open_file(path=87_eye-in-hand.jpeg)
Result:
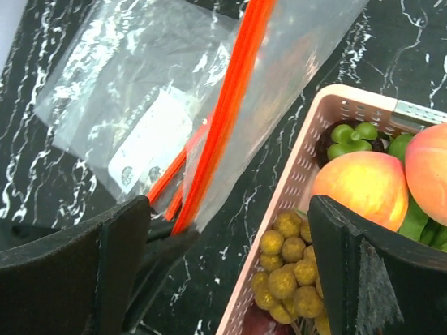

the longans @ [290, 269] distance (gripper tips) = 116 millimetres
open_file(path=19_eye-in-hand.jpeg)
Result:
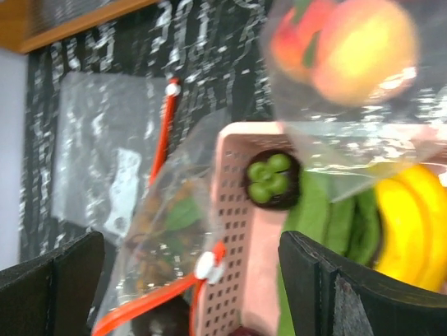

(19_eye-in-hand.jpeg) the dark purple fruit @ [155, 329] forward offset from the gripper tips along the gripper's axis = 20 millimetres
